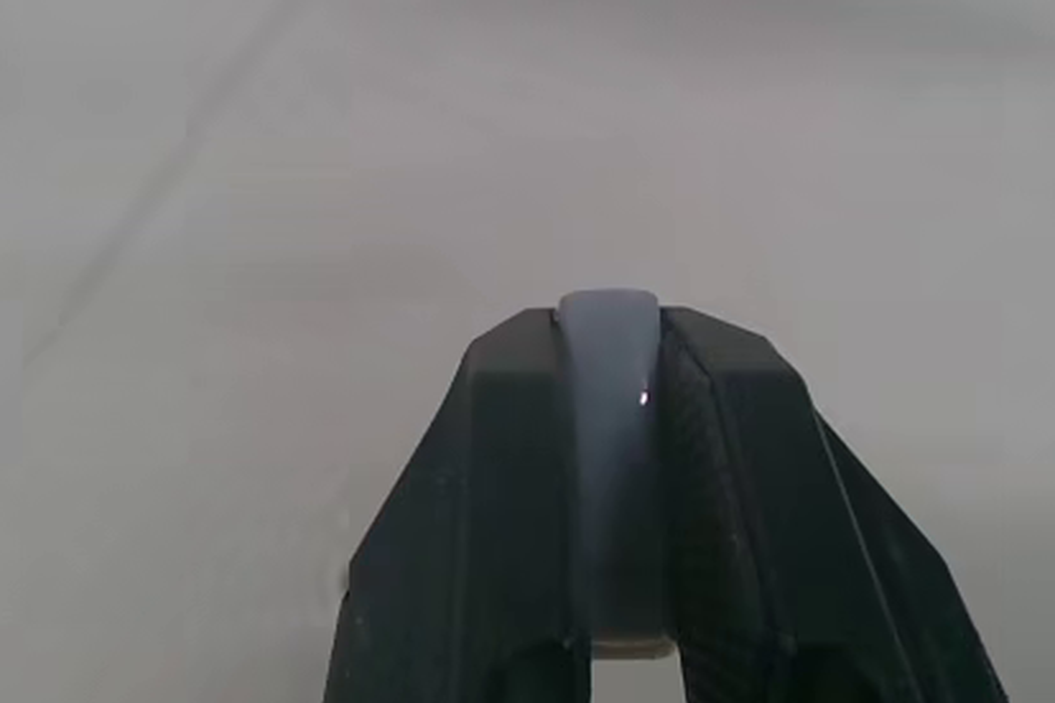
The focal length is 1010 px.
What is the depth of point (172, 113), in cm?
22.4
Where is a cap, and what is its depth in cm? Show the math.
Location: (612, 464)
Endpoints: (606, 292), (623, 658)
Size in pixels = √((623 − 606)² + (658 − 292)²) = 366 px
Physical size ≈ 3.1 cm
Distance = focal length × physical size ÷ size in pixels = 1010 × 3.1 ÷ 366 = 8.6 cm
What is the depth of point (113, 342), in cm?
19.1
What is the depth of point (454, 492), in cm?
6.7
